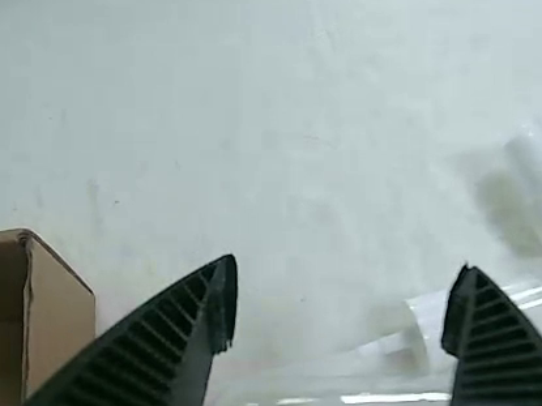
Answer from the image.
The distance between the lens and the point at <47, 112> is 11 in.
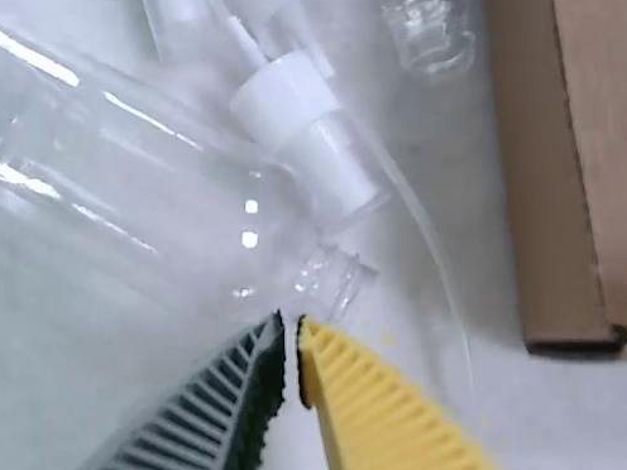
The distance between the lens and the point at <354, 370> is 4 in.
